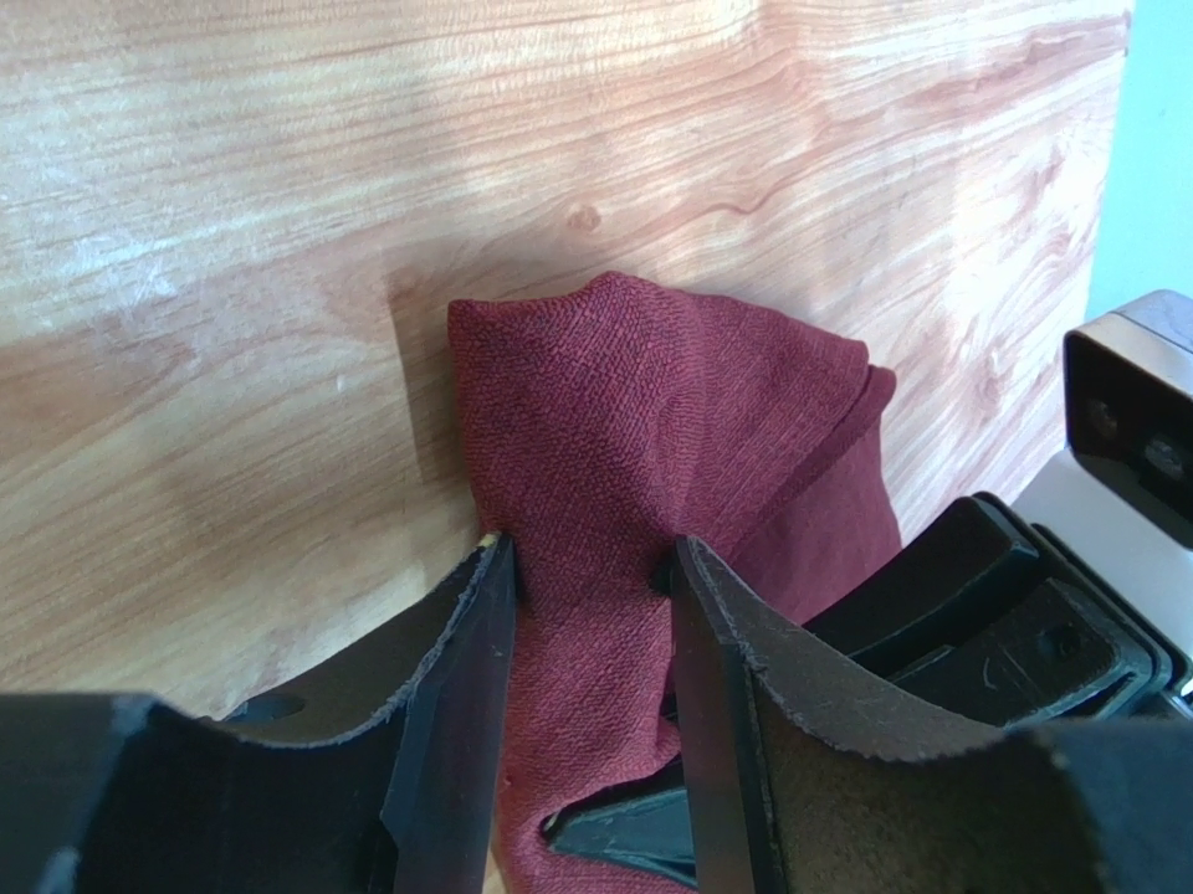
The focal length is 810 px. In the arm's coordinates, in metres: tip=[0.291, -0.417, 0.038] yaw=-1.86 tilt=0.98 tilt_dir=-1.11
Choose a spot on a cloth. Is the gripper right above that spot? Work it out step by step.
Cloth: at (671, 411)
Spot straight below the gripper: (583, 553)
Offset right in the image ≈ 0.028 m
Offset up in the image ≈ 0.022 m
Image right, in the arm's axes = (cos(yaw), sin(yaw)) = (cos(-1.86), sin(-1.86)) = (-0.285, -0.958)
Image up, in the arm's axes = (-sin(yaw), cos(yaw)) = (0.958, -0.285)
Move = offset right × image right + offset up × image up = 0.028 × (-0.285, -0.958) + 0.022 × (0.958, -0.285) = (0.013, -0.033) m
Goal = tip + move = (0.291, -0.417) + (0.013, -0.033) = (0.304, -0.450) m
Length of the move = √(0.013² + (-0.033)²) = 0.035 m
Lined up (within 0.02 m)? 0.035 ≥ 0.02, so no
